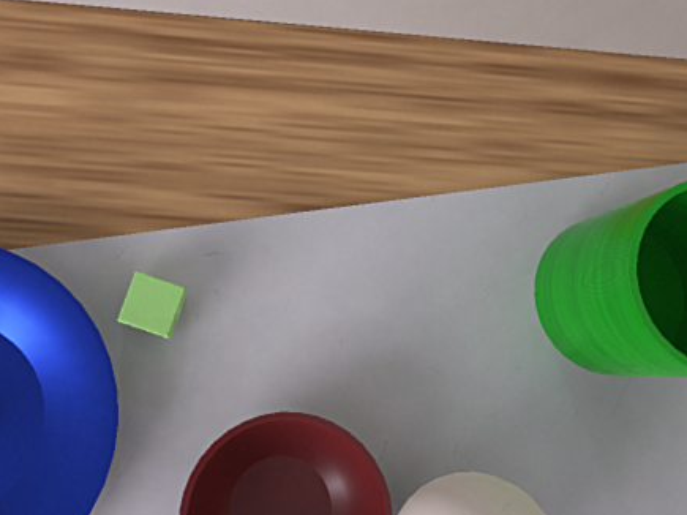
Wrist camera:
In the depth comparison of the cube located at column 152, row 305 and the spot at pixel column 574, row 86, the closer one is the cube located at column 152, row 305.
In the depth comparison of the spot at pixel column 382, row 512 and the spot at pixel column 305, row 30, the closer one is the spot at pixel column 382, row 512.
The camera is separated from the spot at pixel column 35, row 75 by 33.1 centimeters.
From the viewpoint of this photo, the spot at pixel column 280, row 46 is 35.4 centimeters away.
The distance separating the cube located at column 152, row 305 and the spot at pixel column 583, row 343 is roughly 18.3 centimeters.
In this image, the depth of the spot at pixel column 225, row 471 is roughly 31.2 centimeters.
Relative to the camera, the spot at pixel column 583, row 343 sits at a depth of 32.8 centimeters.
